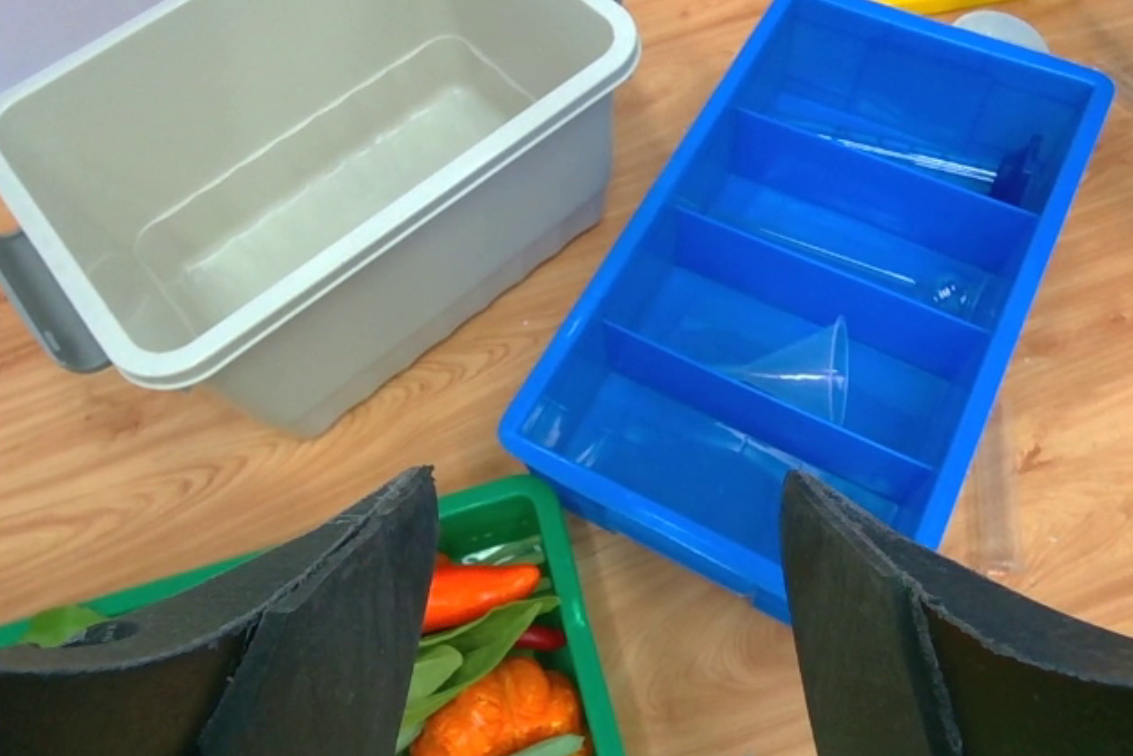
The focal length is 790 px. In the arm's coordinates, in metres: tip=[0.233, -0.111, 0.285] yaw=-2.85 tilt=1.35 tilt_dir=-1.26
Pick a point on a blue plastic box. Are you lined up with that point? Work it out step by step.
Blue plastic box: pixel (858, 198)
Where the gripper would land, going straight down: (658, 667)
Error right in the picture ≈ 0.129 m
Error up in the picture ≈ 0.268 m
Picture right, in the arm's axes = (cos(yaw), sin(yaw)) = (cos(-2.85), sin(-2.85)) = (-0.958, -0.287)
Picture up, in the arm's axes = (-sin(yaw), cos(yaw)) = (0.287, -0.958)
Move = error right × picture right + error up × picture up = 0.129 × (-0.958, -0.287) + 0.268 × (0.287, -0.958) = (-0.047, -0.294) m
Target = tip + move = (0.233, -0.111) + (-0.047, -0.294) = (0.186, -0.405) m
Distance to move = √((-0.047)² + (-0.294)²) = 0.298 m
Lined up (within 0.02 m)? 0.298 ≥ 0.02, so no
